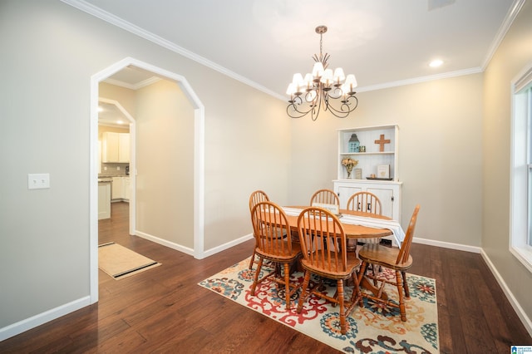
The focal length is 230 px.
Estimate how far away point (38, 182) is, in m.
1.89
